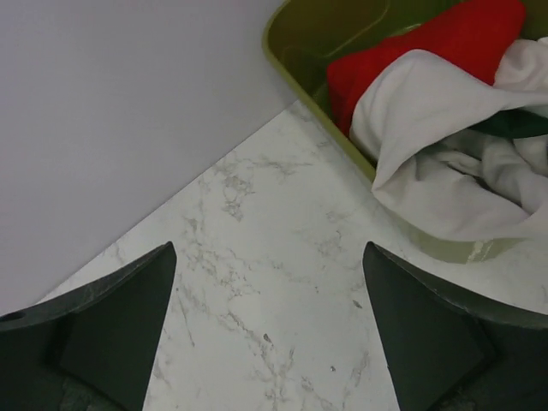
Question: How far off are the gripper fingertips from the green fabric seen at [512, 124], in meters? Roughly is fine. Reply in plain English.
Answer: It's 0.21 metres.

